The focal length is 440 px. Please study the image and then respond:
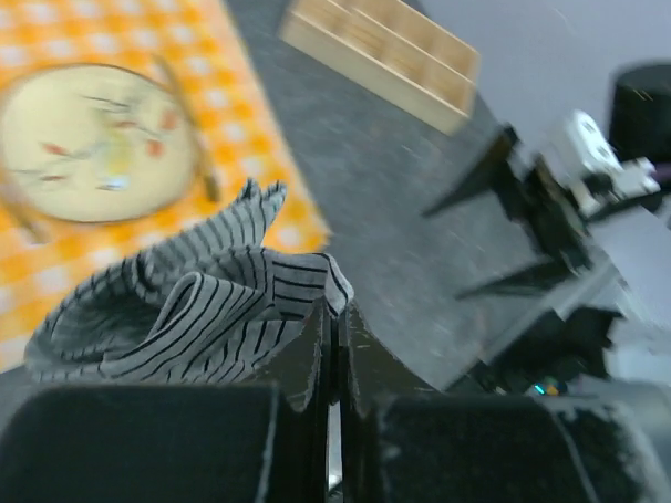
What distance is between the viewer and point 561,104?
0.73 m

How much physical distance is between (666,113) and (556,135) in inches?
3.68

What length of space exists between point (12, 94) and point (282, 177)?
30.3cm

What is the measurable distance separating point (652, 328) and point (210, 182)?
552 millimetres

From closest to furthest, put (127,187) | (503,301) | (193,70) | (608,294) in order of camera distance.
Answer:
(127,187)
(193,70)
(503,301)
(608,294)

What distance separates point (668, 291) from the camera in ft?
2.43

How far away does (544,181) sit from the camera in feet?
1.17

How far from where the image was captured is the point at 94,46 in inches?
20.66

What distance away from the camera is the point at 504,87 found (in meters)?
0.79

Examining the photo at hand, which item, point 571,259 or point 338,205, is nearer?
point 571,259

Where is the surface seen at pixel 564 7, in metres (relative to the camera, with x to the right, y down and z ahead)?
(0.356, -0.382, 0.665)

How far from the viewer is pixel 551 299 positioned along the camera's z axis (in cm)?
71.7

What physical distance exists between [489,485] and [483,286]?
396mm

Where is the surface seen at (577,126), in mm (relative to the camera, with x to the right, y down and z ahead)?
(162, -84, 286)

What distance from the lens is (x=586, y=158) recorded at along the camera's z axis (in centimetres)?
28.2

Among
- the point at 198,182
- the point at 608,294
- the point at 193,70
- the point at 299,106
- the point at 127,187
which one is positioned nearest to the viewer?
the point at 127,187

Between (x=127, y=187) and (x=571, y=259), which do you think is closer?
(x=571, y=259)

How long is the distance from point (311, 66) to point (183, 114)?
0.740ft

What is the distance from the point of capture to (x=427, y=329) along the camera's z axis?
60.0 centimetres

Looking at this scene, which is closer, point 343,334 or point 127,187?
point 343,334

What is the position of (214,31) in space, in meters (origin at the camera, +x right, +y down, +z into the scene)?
(-0.169, -0.308, 0.603)

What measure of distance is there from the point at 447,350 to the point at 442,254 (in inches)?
5.61

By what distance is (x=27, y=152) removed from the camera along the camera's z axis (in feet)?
1.48
